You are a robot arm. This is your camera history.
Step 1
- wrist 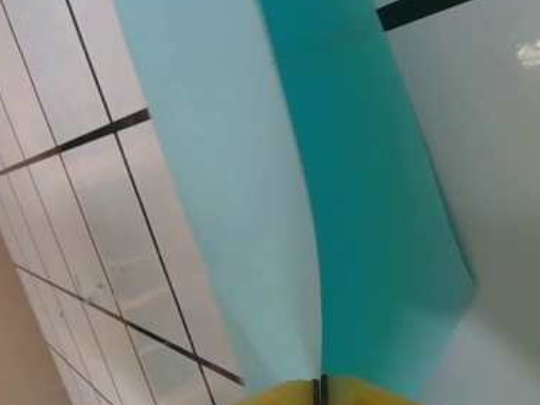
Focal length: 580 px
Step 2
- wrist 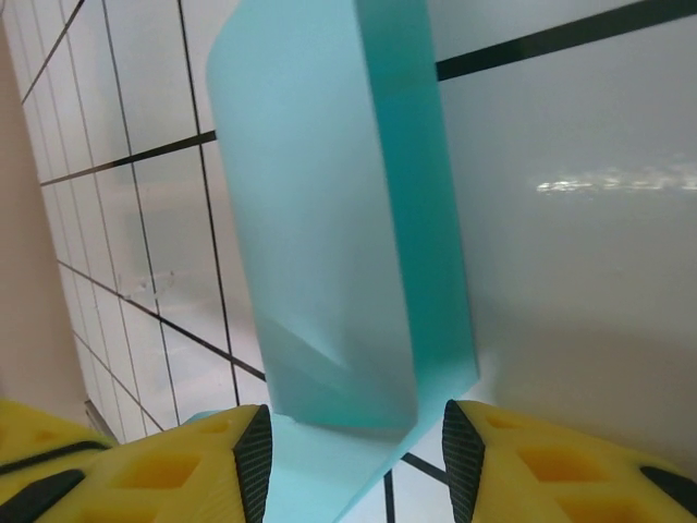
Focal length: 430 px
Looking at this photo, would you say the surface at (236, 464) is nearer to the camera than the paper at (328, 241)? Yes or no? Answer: yes
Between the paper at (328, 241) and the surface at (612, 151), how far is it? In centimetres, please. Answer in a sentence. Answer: I'd say 7.1 cm.
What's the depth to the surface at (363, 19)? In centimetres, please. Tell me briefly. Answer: Around 9.4 cm.
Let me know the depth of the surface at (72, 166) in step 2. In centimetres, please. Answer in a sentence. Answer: It's 38.5 cm away.
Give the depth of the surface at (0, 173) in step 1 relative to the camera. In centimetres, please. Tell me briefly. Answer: Roughly 50.7 cm.
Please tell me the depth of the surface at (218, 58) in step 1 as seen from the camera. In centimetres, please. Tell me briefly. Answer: Depth: 12.8 cm.
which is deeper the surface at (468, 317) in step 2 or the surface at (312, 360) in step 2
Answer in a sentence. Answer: The surface at (312, 360) in step 2 is more distant.
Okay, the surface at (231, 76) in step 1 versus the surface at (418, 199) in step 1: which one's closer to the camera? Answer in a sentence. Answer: That would be the surface at (418, 199) in step 1.
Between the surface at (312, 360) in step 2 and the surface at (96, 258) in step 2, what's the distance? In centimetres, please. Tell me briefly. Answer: Roughly 32.9 cm in a straight line.
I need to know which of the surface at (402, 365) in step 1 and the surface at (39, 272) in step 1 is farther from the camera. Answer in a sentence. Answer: I think the surface at (39, 272) in step 1.
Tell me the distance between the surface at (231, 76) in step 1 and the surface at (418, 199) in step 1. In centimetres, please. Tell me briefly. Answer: Around 5.1 cm, point to point.
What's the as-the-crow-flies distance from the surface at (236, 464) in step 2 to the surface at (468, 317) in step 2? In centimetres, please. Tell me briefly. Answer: Straight line: 5.7 cm.
